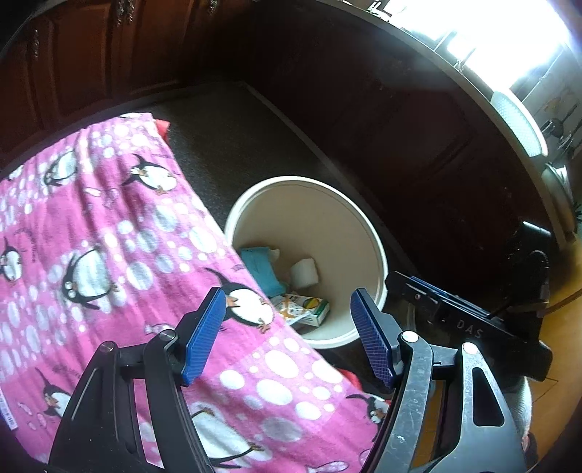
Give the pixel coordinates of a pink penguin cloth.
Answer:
(91, 237)

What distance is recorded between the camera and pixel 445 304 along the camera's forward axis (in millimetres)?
123

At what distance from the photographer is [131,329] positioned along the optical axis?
119mm

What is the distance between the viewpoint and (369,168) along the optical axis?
0.958 metres

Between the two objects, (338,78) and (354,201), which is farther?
(354,201)

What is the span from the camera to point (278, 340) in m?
0.158

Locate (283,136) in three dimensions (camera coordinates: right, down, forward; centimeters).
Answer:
(-2.6, -55.5, 114.2)

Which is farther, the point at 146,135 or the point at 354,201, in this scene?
the point at 354,201

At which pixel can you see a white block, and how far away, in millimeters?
[305, 273], 512 millimeters

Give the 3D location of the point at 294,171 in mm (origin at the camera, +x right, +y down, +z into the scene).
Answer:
(28, -322, 1048)

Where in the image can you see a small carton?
(302, 309)

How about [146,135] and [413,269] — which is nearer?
[146,135]

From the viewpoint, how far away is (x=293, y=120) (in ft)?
3.738

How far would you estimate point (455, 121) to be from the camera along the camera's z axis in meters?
0.561

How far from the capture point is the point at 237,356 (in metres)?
0.136

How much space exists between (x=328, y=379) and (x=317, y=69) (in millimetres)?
1169

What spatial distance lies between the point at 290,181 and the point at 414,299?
26.3 cm

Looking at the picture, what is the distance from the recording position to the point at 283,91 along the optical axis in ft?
3.493

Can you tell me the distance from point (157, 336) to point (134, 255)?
102 mm

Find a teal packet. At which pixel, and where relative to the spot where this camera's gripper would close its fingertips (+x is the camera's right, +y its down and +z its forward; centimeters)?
[260, 267], offset (-5.8, 2.7, 33.4)

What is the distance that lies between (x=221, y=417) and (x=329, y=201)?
0.368m

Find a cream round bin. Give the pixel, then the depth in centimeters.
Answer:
(364,226), 39.9 centimeters
